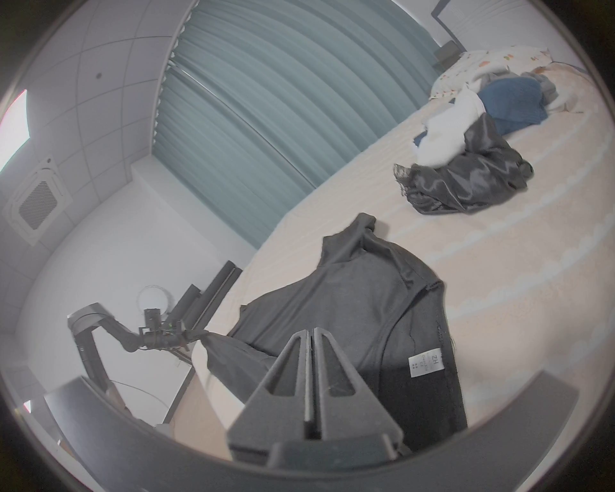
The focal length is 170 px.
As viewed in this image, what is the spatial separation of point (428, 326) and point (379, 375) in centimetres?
6.9

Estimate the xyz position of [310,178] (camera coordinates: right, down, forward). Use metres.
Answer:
(0.038, -0.687, 1.621)

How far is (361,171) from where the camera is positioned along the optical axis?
2.237 feet

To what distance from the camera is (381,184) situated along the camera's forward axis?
0.43m

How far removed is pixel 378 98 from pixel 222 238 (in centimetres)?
265.4

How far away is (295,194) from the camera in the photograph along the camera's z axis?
180.3 centimetres

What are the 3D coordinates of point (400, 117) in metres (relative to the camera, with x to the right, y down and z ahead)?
(0.737, -1.018, 0.998)

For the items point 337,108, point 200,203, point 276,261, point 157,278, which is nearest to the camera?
point 276,261

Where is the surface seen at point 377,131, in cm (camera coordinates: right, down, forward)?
(57.5, -93.7, 113.8)

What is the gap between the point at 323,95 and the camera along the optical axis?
3.465 feet

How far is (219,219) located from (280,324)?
105.22 inches

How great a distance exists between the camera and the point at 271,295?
46.8cm

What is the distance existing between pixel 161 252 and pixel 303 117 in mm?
2630

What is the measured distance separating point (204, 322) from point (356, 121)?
2.77 m

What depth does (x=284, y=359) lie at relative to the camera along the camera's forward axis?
0.07m

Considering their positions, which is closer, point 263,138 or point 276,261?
point 276,261

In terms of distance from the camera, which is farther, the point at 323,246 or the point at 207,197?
the point at 207,197

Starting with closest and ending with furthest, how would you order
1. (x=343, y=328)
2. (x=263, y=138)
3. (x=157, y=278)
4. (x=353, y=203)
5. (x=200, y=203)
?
(x=343, y=328) → (x=353, y=203) → (x=263, y=138) → (x=157, y=278) → (x=200, y=203)

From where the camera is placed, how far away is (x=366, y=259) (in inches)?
10.82

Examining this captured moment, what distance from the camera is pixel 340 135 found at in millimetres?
1250

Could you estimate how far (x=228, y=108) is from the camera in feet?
4.23

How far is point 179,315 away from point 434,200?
266.3cm

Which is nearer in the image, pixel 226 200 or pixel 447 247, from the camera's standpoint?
pixel 447 247
